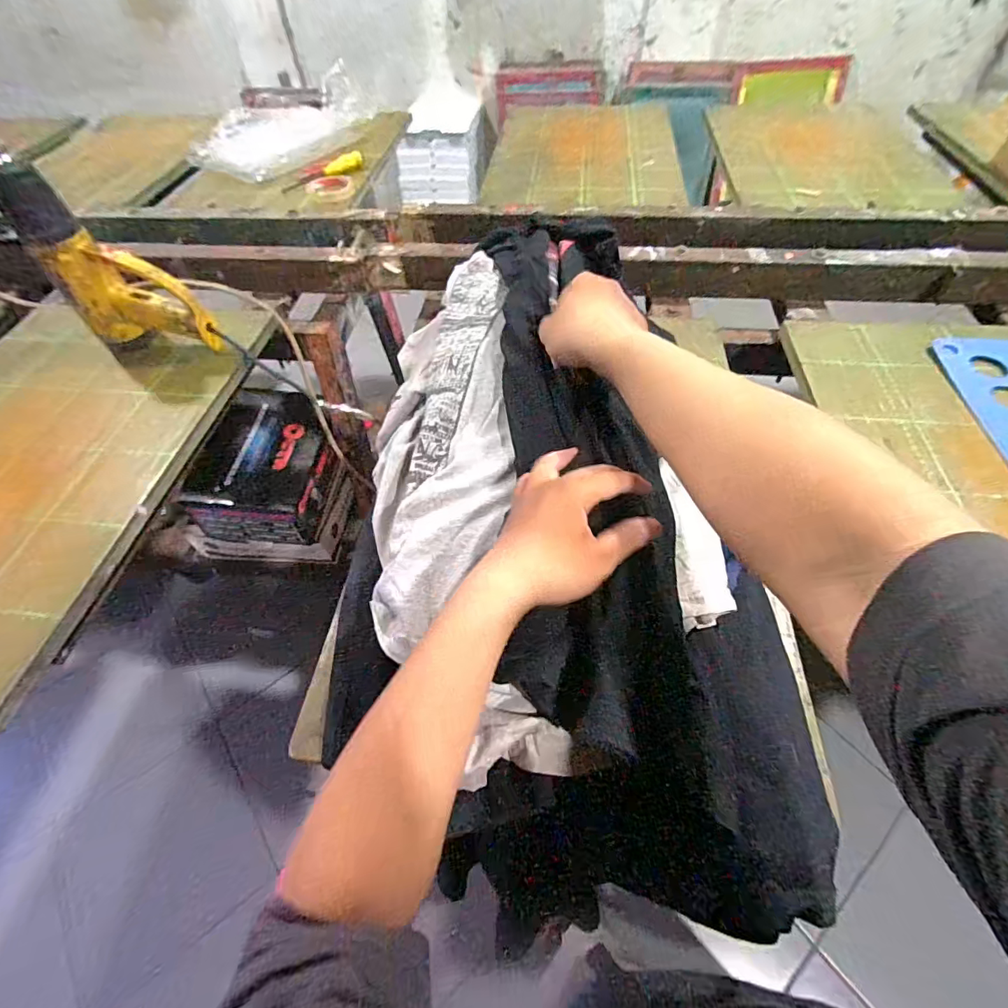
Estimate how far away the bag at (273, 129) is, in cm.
105.3
